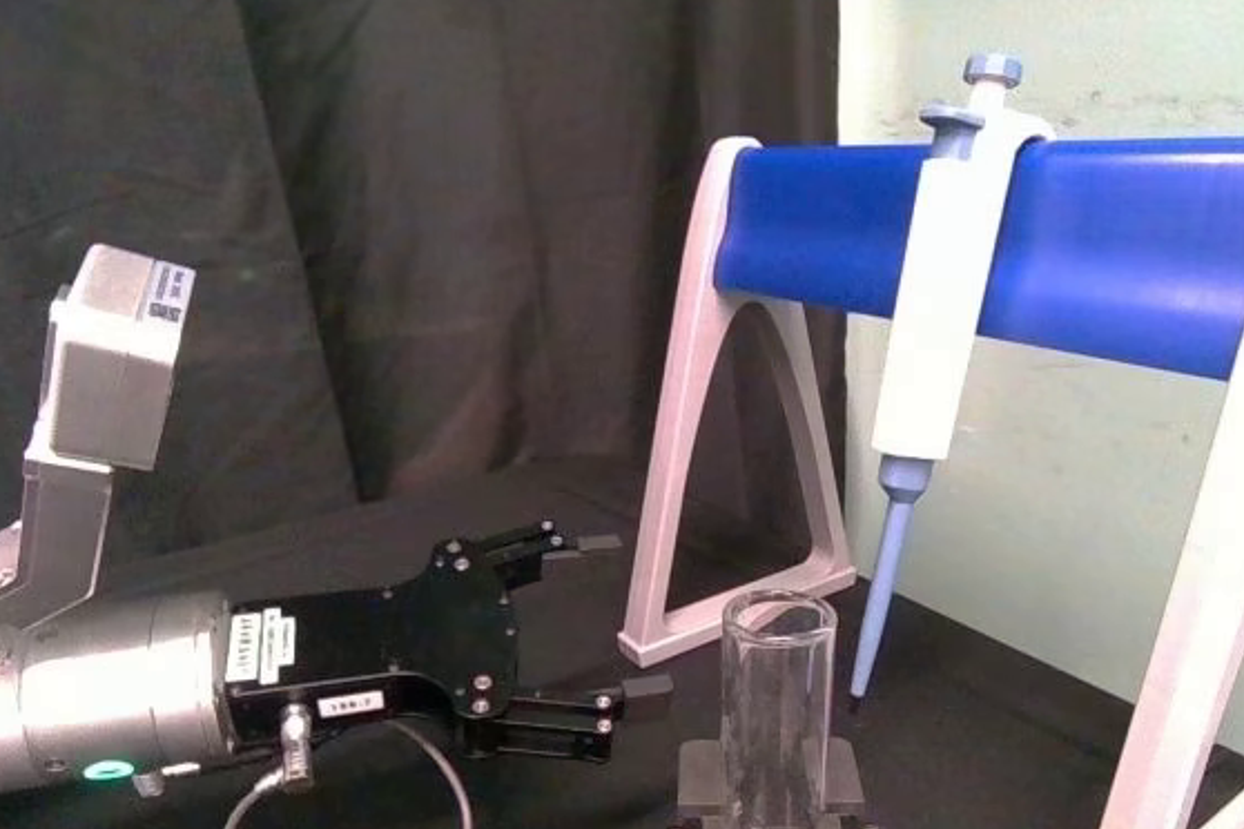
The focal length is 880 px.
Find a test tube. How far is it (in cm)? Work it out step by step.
Pixel: (776, 642)
Edges: (722, 767), (825, 768)
Size in the image = sqrt((825 - 722)^2 + (768 - 767)^2) = 103 px
Actual size: about 1.7 cm
Depth = focal length * actual size / size in the image = 880 * 1.7 / 103 = 14.5 cm
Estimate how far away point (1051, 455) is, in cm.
80.1
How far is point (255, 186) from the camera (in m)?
0.620
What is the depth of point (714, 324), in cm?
46.0
